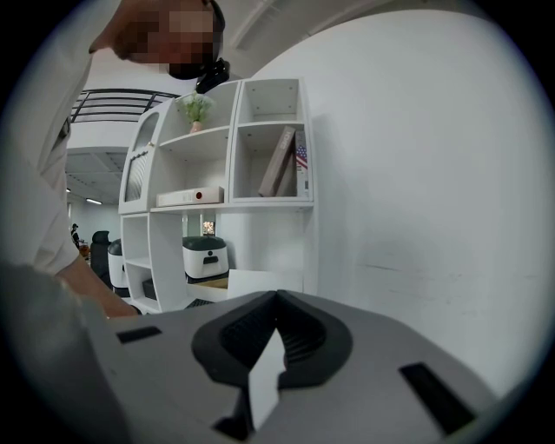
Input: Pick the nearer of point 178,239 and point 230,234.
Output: Point 178,239.
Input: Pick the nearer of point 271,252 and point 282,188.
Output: Point 282,188.
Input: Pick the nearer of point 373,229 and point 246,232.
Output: Point 373,229.
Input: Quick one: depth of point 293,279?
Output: 64.0 cm.
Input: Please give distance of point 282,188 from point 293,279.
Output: 45.8 cm.
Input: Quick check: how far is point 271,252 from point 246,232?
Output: 43.6 cm.
